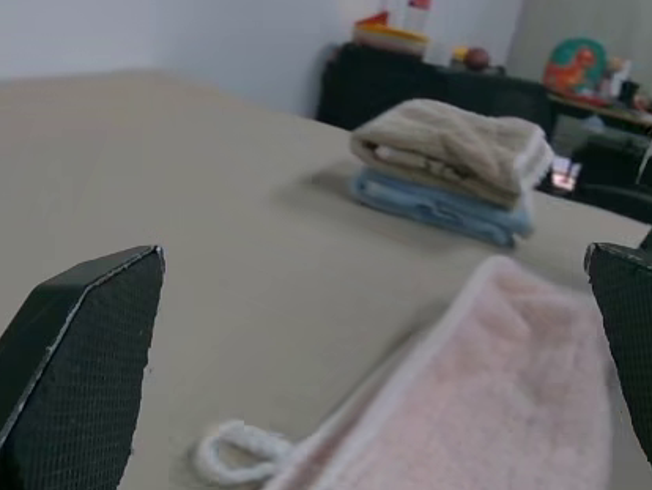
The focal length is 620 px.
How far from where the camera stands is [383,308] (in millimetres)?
394

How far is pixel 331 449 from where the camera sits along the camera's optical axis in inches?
10.32

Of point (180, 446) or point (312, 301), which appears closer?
point (180, 446)

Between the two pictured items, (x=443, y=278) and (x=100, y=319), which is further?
(x=443, y=278)

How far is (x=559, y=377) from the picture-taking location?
1.146ft

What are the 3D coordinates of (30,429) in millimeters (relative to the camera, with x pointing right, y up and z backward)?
(-29, -18, -62)

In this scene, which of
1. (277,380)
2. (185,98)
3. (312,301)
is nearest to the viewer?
(277,380)

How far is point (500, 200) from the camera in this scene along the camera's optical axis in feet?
1.747

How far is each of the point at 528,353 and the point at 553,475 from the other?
0.099 m

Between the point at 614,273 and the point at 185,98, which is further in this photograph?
the point at 185,98

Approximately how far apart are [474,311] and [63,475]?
33.5 centimetres

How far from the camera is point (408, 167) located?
21.37 inches

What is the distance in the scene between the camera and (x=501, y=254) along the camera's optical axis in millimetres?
533

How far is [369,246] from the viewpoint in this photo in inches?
19.22

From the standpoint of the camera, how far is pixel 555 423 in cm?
30.7

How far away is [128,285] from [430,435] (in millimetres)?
215

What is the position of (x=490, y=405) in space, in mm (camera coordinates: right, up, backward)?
(79, -77, -303)

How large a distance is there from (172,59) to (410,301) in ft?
2.248

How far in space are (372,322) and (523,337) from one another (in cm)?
9.1

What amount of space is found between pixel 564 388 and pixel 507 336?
0.045 m

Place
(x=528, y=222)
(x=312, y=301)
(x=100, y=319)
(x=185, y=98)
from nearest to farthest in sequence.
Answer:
(x=100, y=319)
(x=312, y=301)
(x=528, y=222)
(x=185, y=98)

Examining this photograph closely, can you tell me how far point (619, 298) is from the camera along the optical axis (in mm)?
92

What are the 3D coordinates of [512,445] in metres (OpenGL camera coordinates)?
(0.083, -0.089, -0.282)
